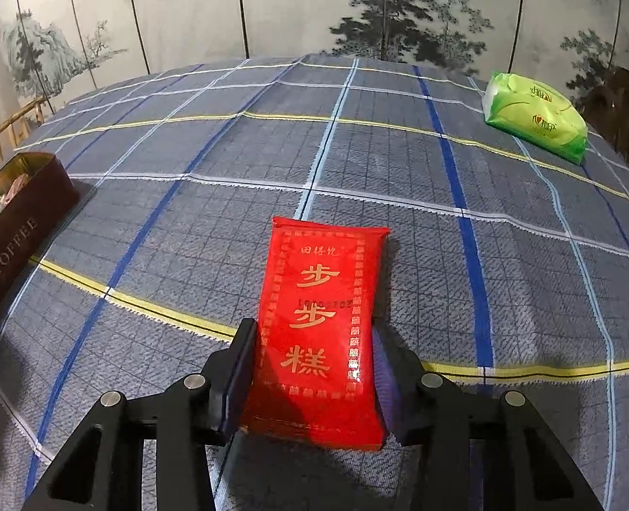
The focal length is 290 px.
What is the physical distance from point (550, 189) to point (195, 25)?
1209 millimetres

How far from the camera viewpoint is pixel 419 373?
3.16 inches

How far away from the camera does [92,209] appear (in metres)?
0.195

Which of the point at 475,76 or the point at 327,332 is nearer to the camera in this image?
the point at 327,332

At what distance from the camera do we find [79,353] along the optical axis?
0.117 meters

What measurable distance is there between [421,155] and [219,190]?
0.532ft

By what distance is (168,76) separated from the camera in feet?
1.476

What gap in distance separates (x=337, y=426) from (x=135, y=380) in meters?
0.097

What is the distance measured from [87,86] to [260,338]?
1.828 m

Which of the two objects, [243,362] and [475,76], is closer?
[243,362]

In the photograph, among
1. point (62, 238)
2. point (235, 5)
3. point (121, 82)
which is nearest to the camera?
point (62, 238)

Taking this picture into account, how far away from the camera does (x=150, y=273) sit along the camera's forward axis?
15.2 centimetres

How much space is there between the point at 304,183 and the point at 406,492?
189mm

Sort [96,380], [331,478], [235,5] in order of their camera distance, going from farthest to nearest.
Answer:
[235,5], [96,380], [331,478]

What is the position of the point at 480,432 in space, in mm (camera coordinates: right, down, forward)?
(46, 50, 61)

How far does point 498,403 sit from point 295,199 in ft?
0.526

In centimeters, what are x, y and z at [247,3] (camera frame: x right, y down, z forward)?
(-23.2, -87.7, 71.2)

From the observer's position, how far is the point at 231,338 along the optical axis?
0.422 ft

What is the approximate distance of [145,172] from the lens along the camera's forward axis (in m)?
0.221

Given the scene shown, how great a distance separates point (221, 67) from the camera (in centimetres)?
43.3

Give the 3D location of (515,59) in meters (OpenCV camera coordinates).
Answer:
(0.729, -0.702, 0.685)

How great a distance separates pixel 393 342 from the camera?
0.322ft

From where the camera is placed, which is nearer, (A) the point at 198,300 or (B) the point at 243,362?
(B) the point at 243,362
